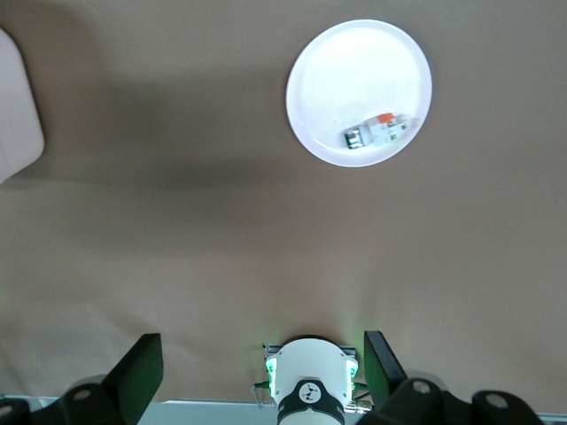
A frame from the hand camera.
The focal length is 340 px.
Planning a pinch grasp: is the white plate at column 363, row 70 narrower than the 38 centimeters finger gap?
=> Yes.
In this picture, how far from the camera is the white plate at column 363, row 70? A rough figure will do. Tell me briefly.
=> 44 centimeters.
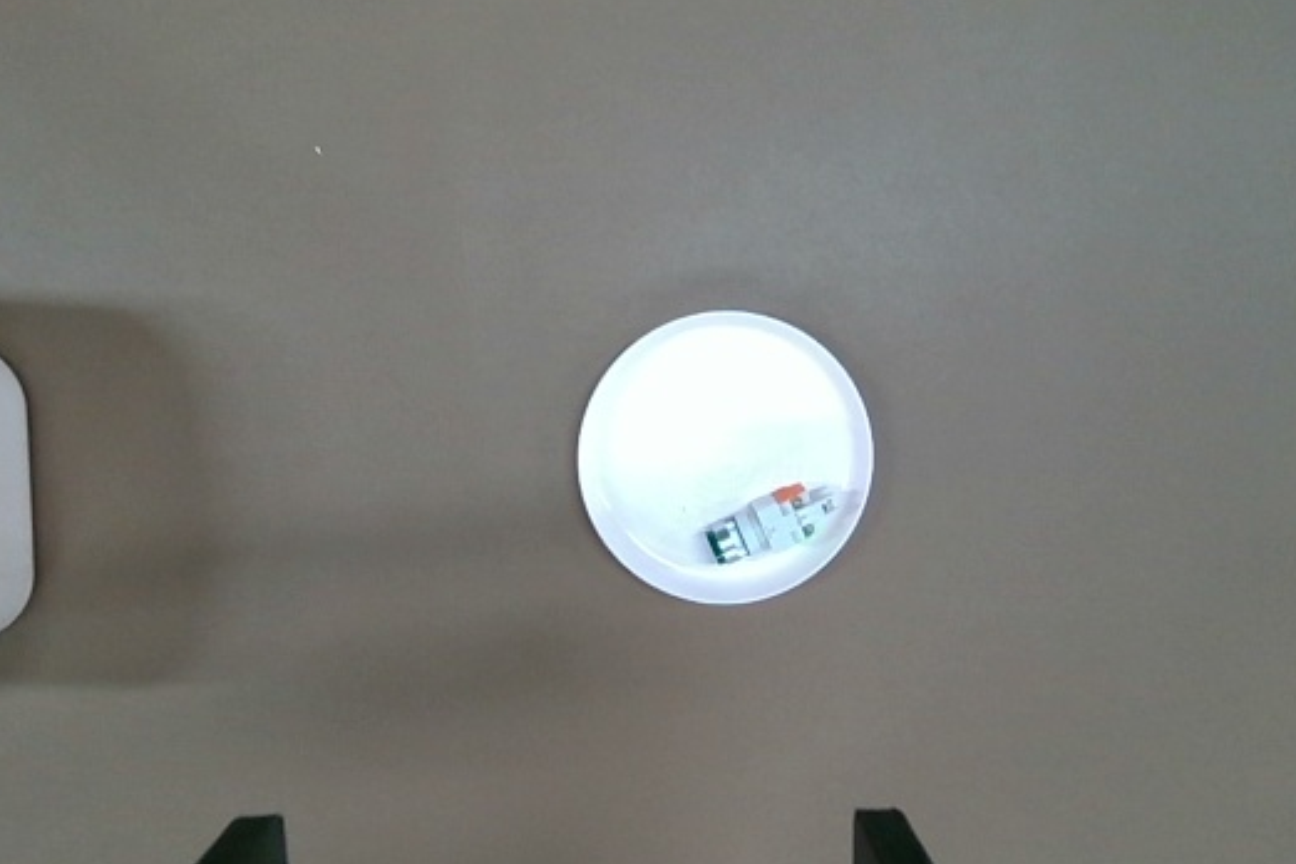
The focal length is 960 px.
In this picture, how far from the camera is the white plate? A rough figure will do. Tell me briefly.
=> 61 centimeters.
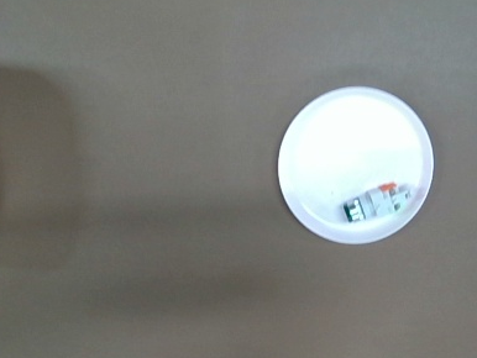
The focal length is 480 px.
In this picture, how far from the camera is the white plate at column 355, row 140? A rough figure will do. Tell me briefly.
=> 57 centimeters.
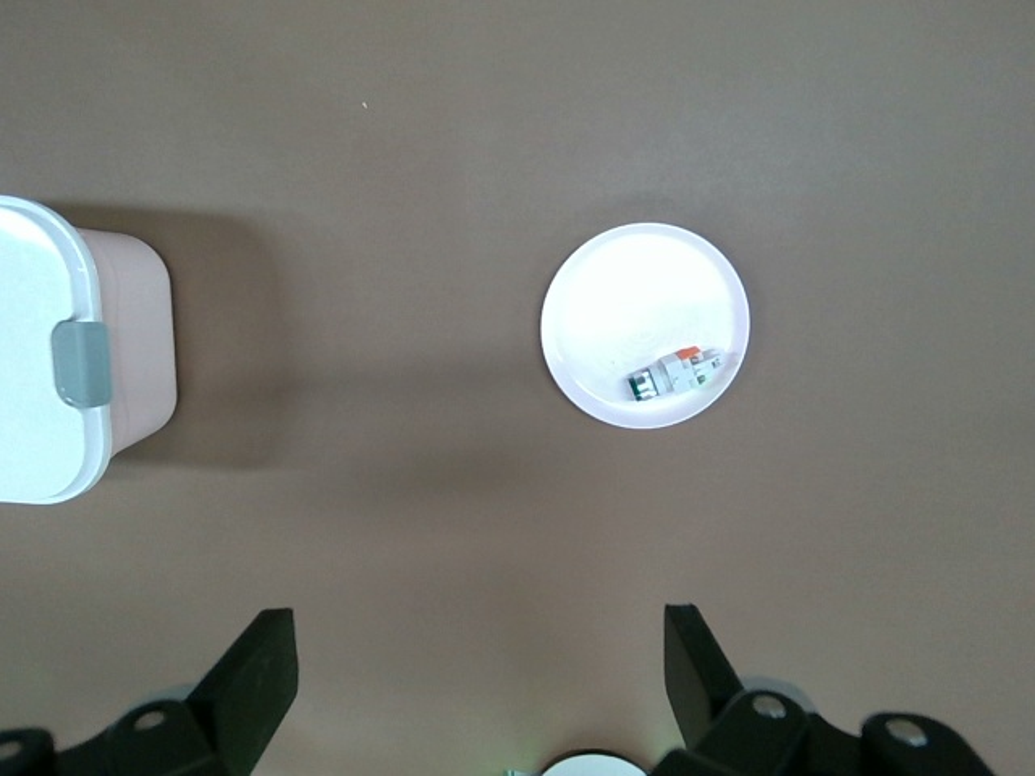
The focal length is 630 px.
In this picture, how far from the camera is the white plate at column 644, row 291? A rough figure will do. Tell me briefly.
=> 57 centimeters.
